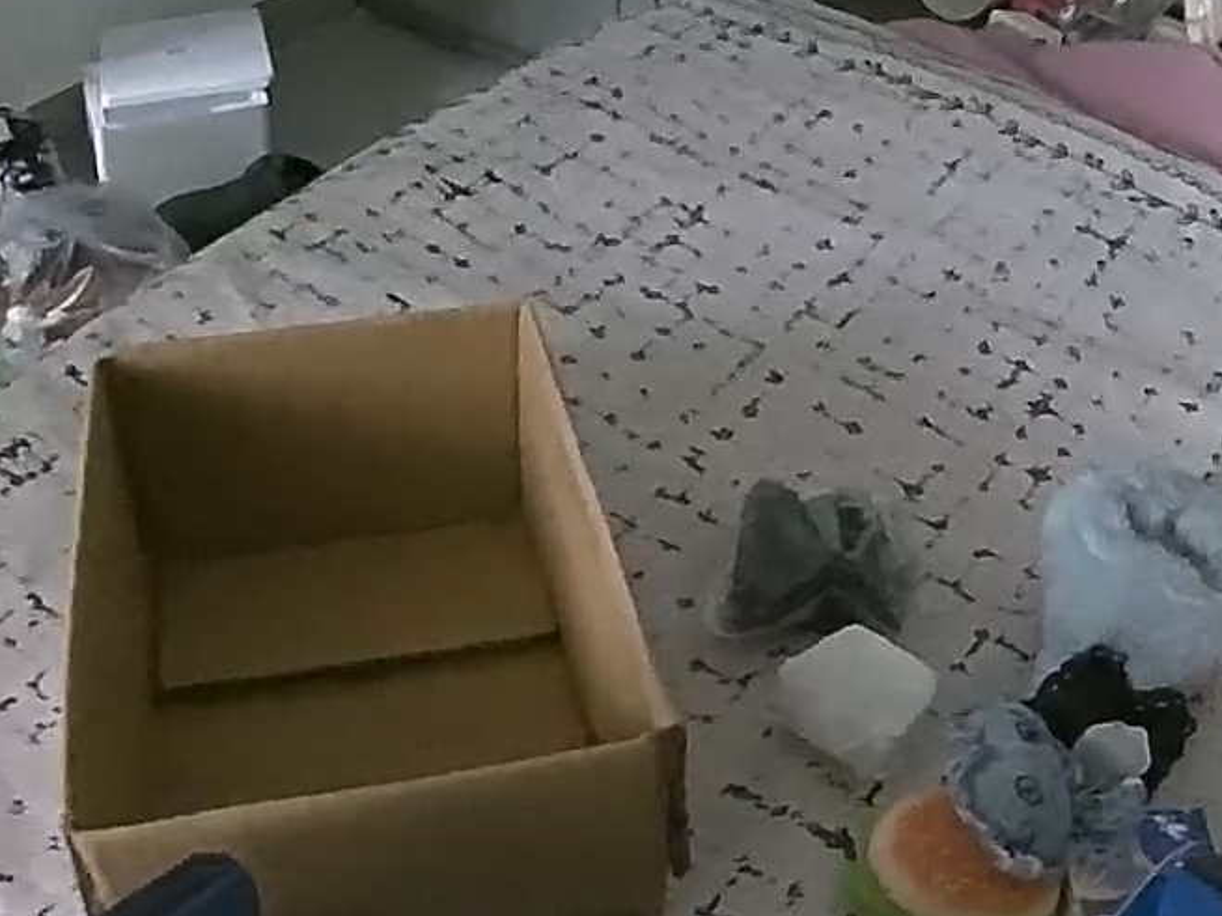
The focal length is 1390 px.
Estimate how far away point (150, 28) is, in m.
1.442
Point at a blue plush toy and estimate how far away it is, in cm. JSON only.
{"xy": [1021, 777], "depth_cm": 39.2}
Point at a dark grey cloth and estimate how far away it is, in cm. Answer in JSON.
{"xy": [816, 562], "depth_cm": 47.8}
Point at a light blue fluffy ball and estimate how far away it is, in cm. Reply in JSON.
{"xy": [1152, 562], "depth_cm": 43.8}
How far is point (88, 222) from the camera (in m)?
1.201
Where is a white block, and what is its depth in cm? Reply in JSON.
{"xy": [857, 693], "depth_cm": 43.3}
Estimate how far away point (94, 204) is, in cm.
121.2
